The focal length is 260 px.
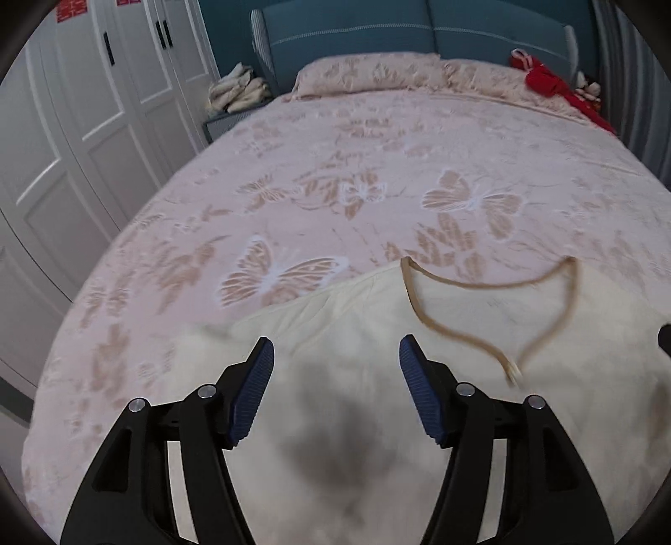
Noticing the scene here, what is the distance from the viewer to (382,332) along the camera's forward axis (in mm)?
191

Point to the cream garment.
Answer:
(356, 318)

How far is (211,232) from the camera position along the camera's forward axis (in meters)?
0.348

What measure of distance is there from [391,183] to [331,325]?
24.0 centimetres

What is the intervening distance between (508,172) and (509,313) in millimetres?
287

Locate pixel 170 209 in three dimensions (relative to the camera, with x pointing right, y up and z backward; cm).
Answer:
(-33.1, 12.5, -43.0)

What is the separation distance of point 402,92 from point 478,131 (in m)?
0.511

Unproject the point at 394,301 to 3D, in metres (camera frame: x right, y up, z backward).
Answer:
(0.047, -0.023, -0.202)

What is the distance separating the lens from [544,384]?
142 mm

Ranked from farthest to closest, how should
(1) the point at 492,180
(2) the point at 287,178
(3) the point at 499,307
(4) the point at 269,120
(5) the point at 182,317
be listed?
(4) the point at 269,120 > (2) the point at 287,178 > (1) the point at 492,180 > (5) the point at 182,317 > (3) the point at 499,307

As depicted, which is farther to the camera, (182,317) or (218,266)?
(218,266)

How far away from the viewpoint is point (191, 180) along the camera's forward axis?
1.683 ft

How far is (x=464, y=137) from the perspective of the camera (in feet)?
1.476

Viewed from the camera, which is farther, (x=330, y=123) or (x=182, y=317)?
(x=330, y=123)

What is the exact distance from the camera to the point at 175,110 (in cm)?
106.5

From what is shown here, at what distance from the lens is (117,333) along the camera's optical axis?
0.241m

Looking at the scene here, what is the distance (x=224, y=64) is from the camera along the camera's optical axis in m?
1.249

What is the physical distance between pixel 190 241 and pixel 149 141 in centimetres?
115.1
